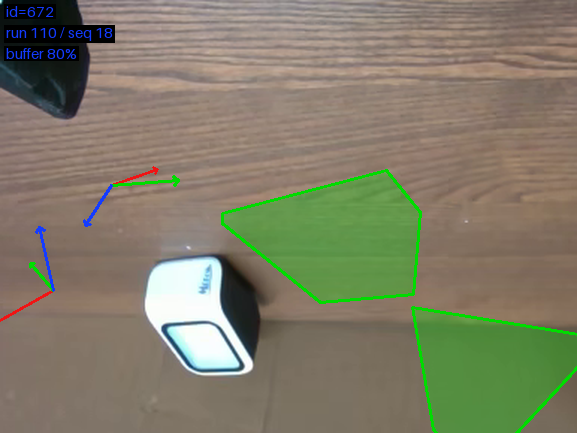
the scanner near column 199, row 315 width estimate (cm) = 12.0
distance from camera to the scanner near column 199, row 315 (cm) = 48.5
